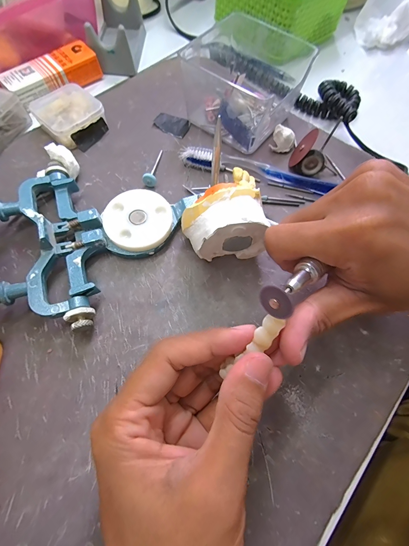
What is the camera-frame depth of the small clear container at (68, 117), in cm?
25.4
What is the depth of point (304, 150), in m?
0.244
